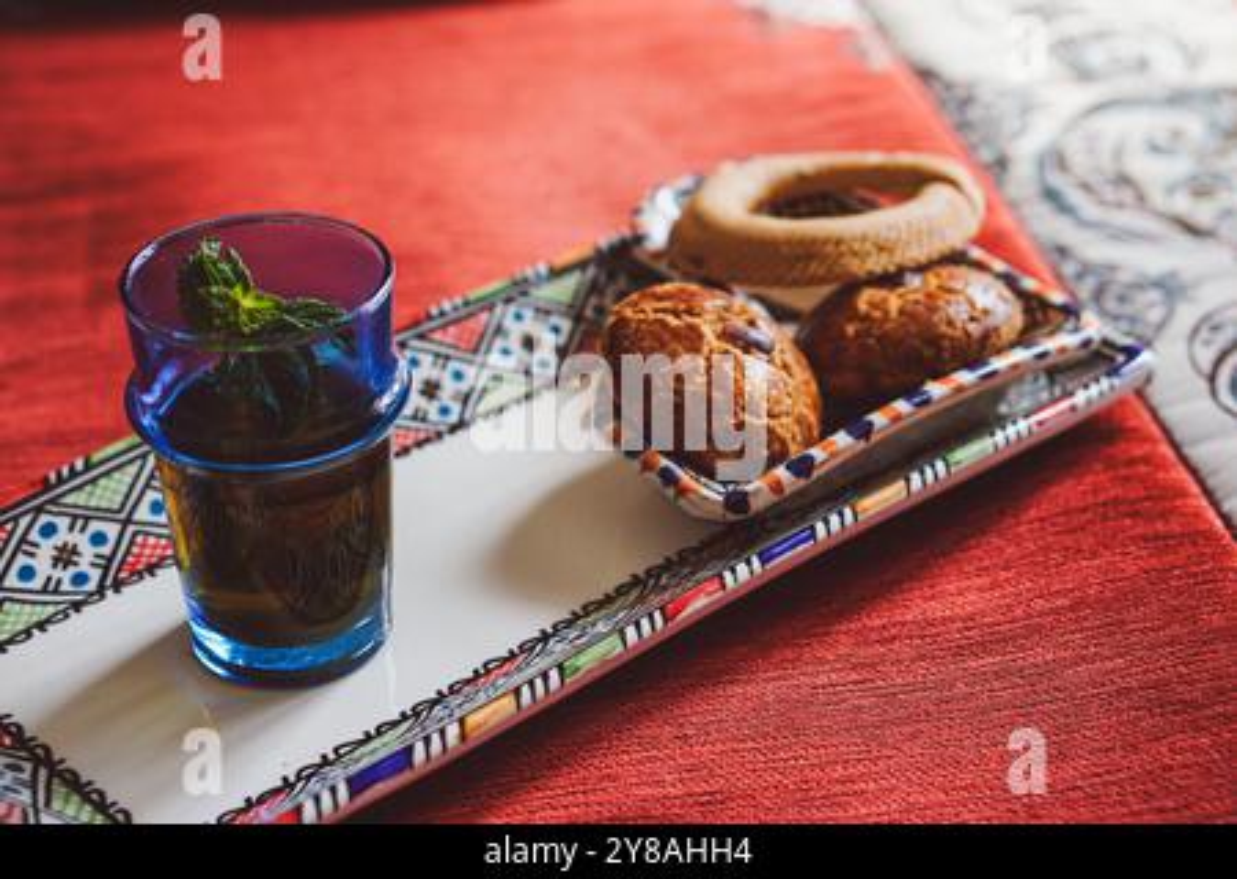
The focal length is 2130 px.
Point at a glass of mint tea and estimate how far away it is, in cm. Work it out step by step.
Position in the image: (270, 435)
Edge pixels: (248, 215), (298, 682)
Apparent span = √((298 − 248)² + (682 − 215)²) = 470 px
True span ≈ 11.0 cm
Distance = focal length × true span / apparent span = 2130 × 11.0 / 470 = 49.9 cm
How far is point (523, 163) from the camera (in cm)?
79.8
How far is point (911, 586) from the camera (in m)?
0.570
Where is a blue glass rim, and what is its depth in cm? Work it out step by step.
Position in the image: (240, 221)
Edge pixels: (122, 292), (394, 265)
Apparent span = √((394 − 122)² + (292 − 265)²) = 273 px
True span ≈ 6.3 cm
Distance = focal length × true span / apparent span = 2130 × 6.3 / 273 = 49.2 cm
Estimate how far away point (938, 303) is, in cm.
60.5
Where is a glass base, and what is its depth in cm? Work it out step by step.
Position in the image: (287, 660)
Edge pixels: (199, 660), (380, 646)
Apparent span = √((380 − 199)² + (660 − 646)²) = 182 px
True span ≈ 4.5 cm
Distance = focal length × true span / apparent span = 2130 × 4.5 / 182 = 52.7 cm
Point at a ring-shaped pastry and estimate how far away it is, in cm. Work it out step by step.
Position in the image: (826, 243)
Edge pixels: (672, 234), (982, 201)
Apparent span = √((982 − 672)² + (234 − 201)²) = 312 px
True span ≈ 9.3 cm
Distance = focal length × true span / apparent span = 2130 × 9.3 / 312 = 63.5 cm
